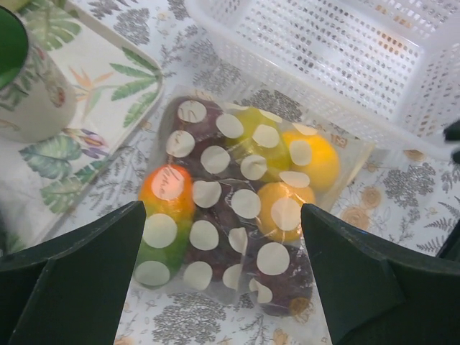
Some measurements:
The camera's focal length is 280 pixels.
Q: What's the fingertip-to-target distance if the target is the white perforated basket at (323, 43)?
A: 37.5 cm from the fingertips.
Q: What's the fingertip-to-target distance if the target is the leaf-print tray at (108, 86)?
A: 29.7 cm from the fingertips.
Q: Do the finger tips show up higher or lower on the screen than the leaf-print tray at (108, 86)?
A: The finger tips are lower in the image.
